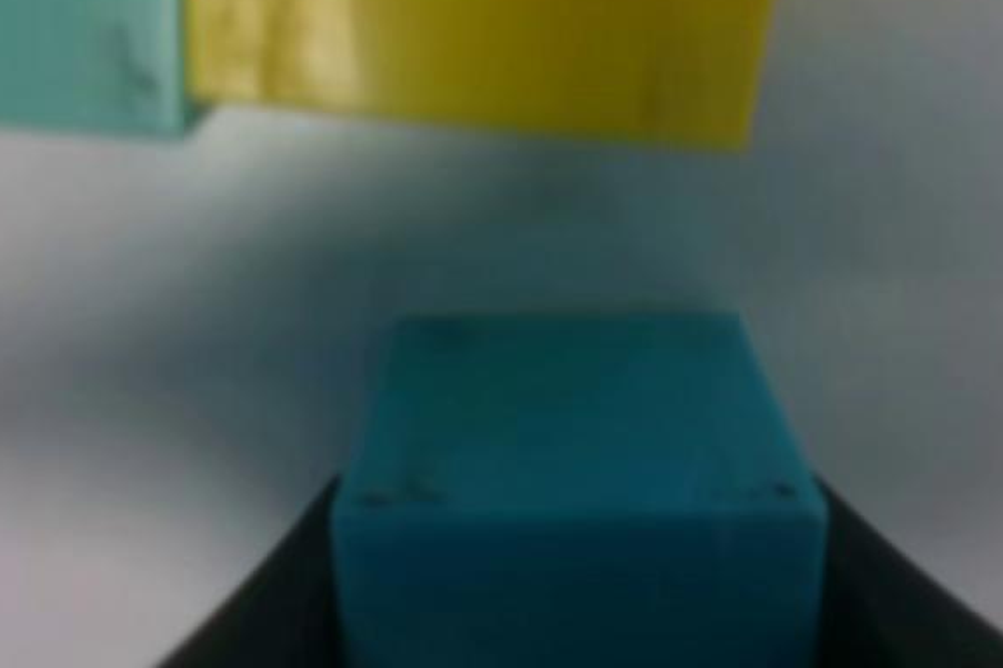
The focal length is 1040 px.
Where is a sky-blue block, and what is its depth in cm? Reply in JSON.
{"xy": [576, 490], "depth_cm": 9.3}
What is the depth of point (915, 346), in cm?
12.5
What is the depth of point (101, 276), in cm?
12.0
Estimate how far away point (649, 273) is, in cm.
12.1
